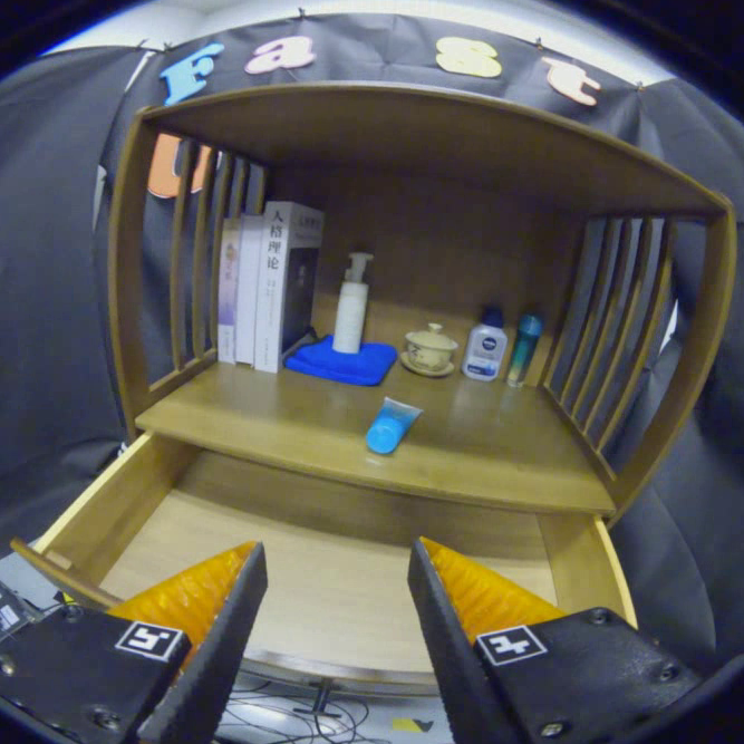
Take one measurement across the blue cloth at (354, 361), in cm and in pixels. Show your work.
Physical size ≈ 14.2 cm
Edge pixels: (292, 353), (391, 366)
Size in pixels = √((391 - 292)² + (366 - 353)²) = 100 px
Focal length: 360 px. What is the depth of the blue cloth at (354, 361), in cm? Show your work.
Distance = focal length × physical size / size in pixels = 360 × 14.2 / 100 = 51.1 cm
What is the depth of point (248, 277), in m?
0.42
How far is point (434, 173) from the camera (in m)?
0.41
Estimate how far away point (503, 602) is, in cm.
8.8
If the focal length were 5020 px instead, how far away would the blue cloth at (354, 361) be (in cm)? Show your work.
Distance = focal length × physical size / size in pixels = 5020 × 14.2 / 100 = 712.8 cm
